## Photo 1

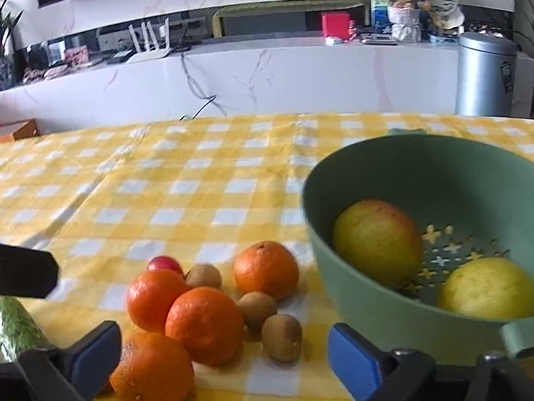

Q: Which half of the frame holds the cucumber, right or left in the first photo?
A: left
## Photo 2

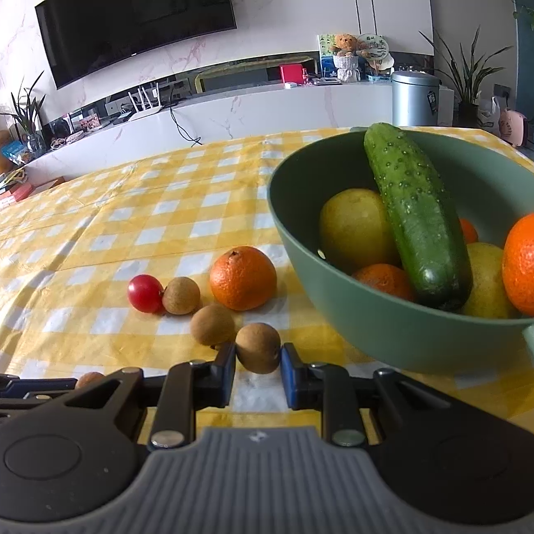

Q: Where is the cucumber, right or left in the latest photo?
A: right
